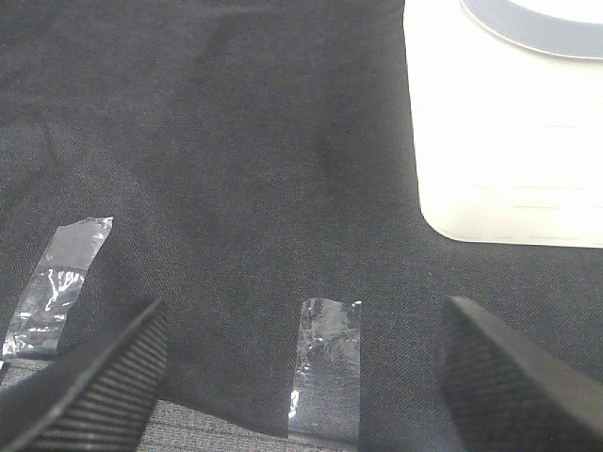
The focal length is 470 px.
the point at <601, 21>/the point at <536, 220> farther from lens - the point at <536, 220>
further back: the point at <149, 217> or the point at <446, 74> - the point at <149, 217>
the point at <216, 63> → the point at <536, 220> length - 344 mm
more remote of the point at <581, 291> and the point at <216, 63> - the point at <216, 63>
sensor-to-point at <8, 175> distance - 423 mm
